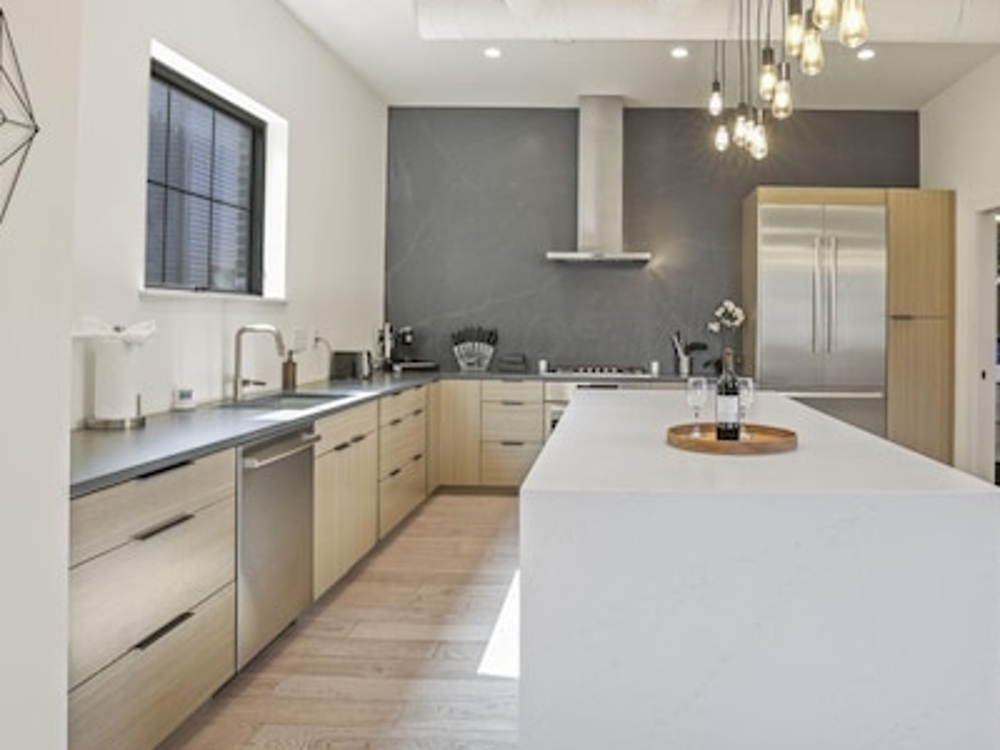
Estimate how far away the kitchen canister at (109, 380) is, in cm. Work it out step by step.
Opposite edges: (116, 323), (116, 428)
Physical size: about 35.2 cm
Size in pixels = 428 - 323 = 105 px
Focal length: about 760 px
Depth = focal length * physical size / size in pixels = 760 * 35.2 / 105 = 254.8 cm
